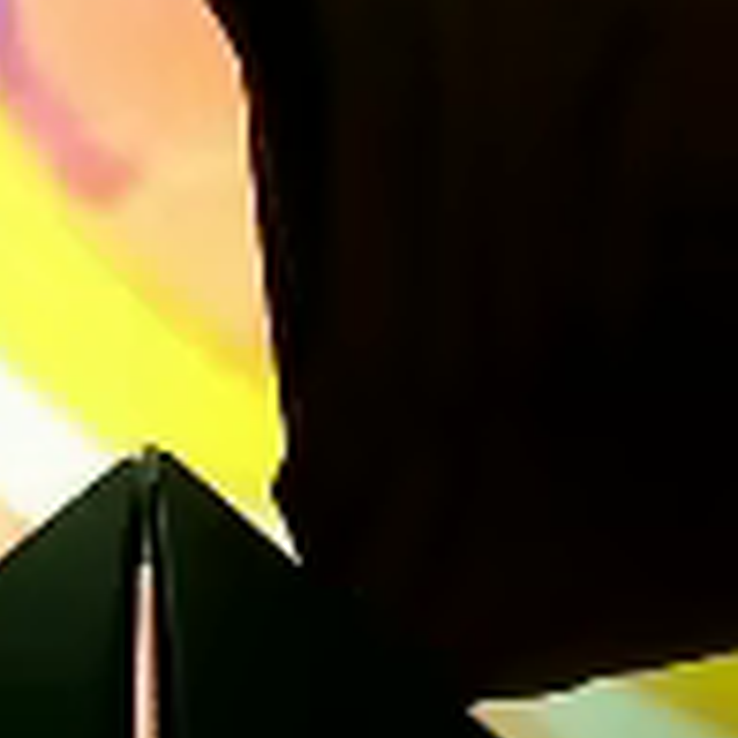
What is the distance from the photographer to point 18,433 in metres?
0.370

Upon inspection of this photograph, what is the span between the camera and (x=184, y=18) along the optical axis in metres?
0.372

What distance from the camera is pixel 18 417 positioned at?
370 millimetres

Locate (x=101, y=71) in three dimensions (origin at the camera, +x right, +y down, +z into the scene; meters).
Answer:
(-0.055, -0.061, 0.367)

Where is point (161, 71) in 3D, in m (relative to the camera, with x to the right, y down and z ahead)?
(-0.043, -0.062, 0.371)

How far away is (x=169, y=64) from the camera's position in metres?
0.372

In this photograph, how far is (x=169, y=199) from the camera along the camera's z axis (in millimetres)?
375

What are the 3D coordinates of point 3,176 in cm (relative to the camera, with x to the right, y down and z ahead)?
(-7.4, -3.9, 36.3)

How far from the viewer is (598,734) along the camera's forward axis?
16.93 inches

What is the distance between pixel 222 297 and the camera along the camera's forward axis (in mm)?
382

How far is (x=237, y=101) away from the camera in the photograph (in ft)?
1.241

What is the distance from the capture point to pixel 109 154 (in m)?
0.370
